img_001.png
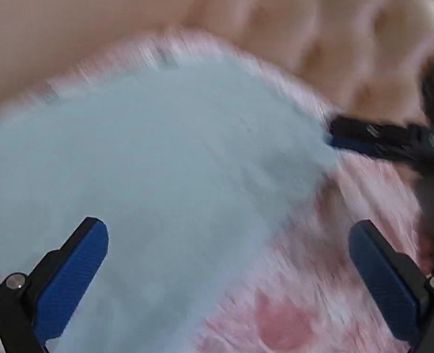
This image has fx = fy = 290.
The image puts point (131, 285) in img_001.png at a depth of 16.9cm.
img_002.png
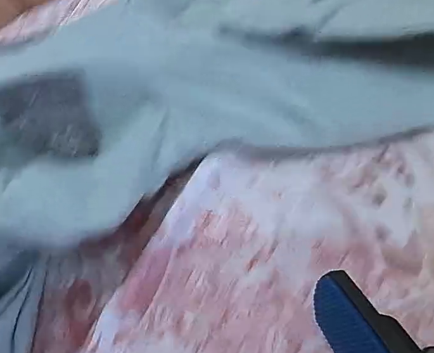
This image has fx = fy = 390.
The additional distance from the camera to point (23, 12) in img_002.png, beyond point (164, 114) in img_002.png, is 28.4cm.
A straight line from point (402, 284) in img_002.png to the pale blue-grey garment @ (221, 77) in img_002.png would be 12.0cm long.
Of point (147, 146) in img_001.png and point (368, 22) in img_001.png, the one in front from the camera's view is point (147, 146) in img_001.png.
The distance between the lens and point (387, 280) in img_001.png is 7.7cm.
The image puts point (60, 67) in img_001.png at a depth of 25.3cm.
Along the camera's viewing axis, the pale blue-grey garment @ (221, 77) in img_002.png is 18.1cm out.
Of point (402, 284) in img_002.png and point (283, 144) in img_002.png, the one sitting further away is point (283, 144) in img_002.png.
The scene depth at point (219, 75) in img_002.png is 18.1cm.
